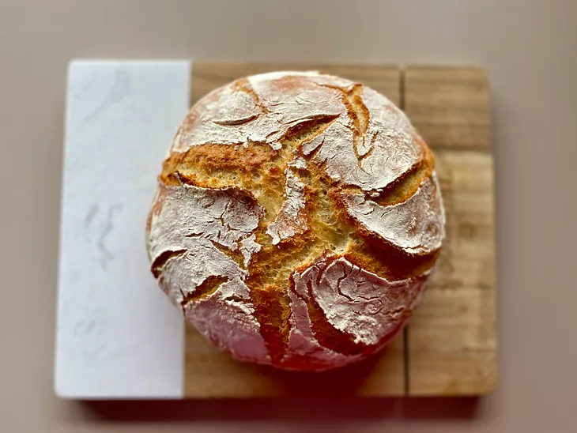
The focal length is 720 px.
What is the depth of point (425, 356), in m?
0.561
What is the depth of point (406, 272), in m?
0.471
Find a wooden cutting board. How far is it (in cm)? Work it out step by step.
Location: (457, 276)
Edges: (357, 393), (459, 68)
Size in pixels = √((459 - 357)² + (393 - 68)²) = 341 px
Real size ≈ 26.5 cm
Depth = focal length × real size / size in pixels = 720 × 26.5 / 341 = 56.0 cm
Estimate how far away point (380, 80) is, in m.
0.568
